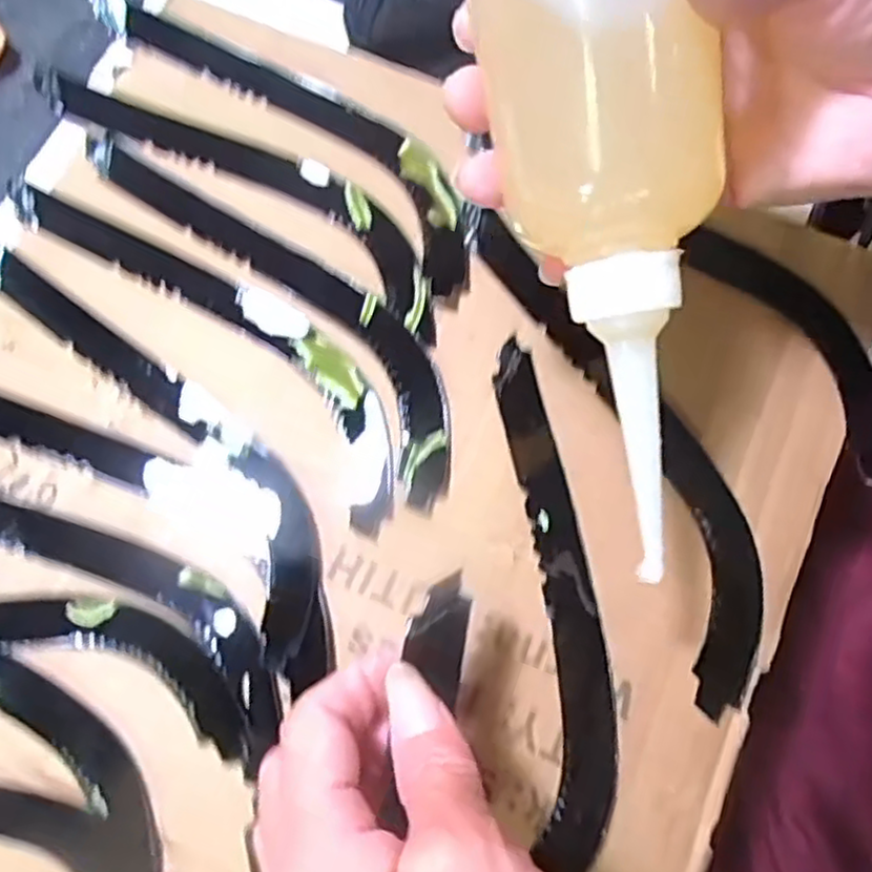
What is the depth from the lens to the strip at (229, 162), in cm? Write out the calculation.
Edges: (34, 78), (435, 330)
Real span across the view: about 20.1 cm
Apparent span = sqrt((435 - 34)^2 + (330 - 78)^2) = 474 px
Focal length: about 740 px
Depth = focal length * real span / apparent span = 740 * 20.1 / 474 = 31.4 cm
